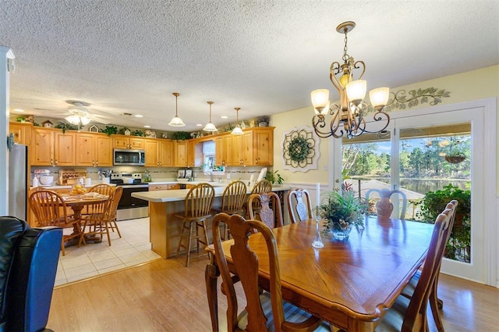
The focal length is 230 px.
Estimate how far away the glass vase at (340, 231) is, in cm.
175.4
